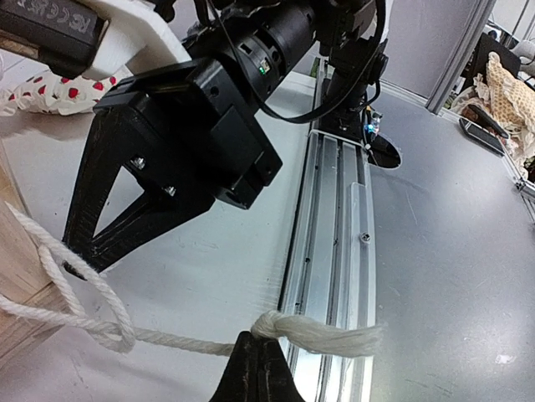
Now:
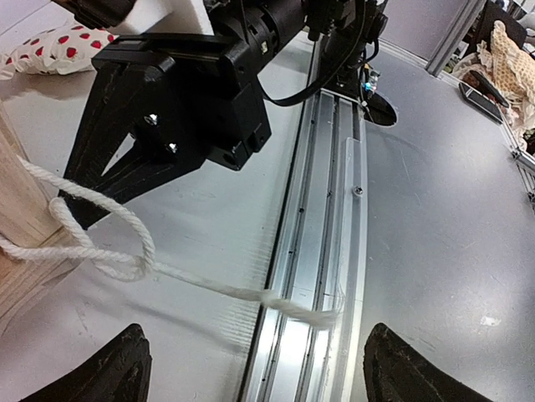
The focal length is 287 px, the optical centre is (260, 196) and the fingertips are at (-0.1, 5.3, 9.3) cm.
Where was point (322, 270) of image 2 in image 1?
[330, 321]
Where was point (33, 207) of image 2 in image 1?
[23, 259]
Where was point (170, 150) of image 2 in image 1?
[169, 194]
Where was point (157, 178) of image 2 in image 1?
[160, 225]
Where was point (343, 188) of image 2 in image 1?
[349, 235]
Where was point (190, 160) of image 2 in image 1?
[194, 203]
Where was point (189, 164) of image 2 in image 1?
[194, 208]
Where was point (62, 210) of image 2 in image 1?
[51, 266]
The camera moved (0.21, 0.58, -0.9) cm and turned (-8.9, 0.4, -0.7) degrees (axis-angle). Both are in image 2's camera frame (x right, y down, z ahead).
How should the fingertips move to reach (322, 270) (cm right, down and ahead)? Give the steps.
Match in image 1: (330, 321)
Lens distortion: too large to triangulate
Depth ≈ 25.3 cm
Right of the camera ≈ 5.7 cm
Down from the camera ≈ 6.7 cm
Offset = (right, down, depth) − fingertips = (5.7, 6.7, 25.3) − (-0.1, 5.3, 9.3) = (5.8, 1.4, 16.0) cm
Between the fingers? no
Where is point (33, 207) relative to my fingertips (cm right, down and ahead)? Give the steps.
Match in image 1: (23, 259)
Lens distortion: too large to triangulate
Depth ≈ 9.4 cm
Right of the camera ≈ -9.5 cm
Down from the camera ≈ 0.4 cm
Offset = (right, down, depth) − fingertips = (-9.5, 0.4, 9.4) − (-0.1, 5.3, 9.3) = (-9.4, -4.9, 0.1) cm
Between the fingers? no
